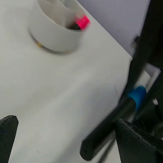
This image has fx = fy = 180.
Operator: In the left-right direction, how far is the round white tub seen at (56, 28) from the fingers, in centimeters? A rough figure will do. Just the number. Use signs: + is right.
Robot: -3
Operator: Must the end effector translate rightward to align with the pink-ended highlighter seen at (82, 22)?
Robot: Yes.
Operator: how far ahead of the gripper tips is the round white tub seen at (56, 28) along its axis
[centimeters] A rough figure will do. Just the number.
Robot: 32
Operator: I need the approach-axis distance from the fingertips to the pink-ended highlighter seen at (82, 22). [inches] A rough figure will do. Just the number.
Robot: 15
